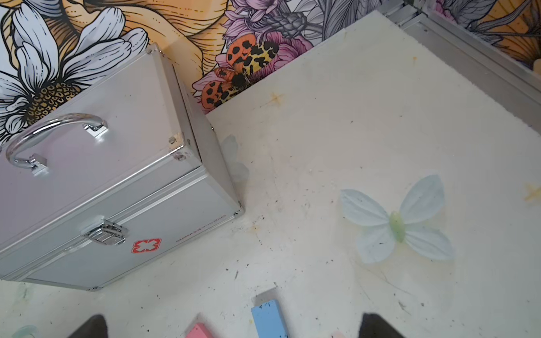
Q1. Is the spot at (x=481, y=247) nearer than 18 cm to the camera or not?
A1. No

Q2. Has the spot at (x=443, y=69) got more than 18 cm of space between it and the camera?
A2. Yes

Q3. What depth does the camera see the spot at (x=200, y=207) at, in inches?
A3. 11.5 in

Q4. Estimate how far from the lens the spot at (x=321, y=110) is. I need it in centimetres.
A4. 39.4 cm

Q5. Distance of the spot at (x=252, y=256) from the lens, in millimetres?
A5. 321 mm

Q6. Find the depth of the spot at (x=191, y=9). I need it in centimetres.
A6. 34.0 cm

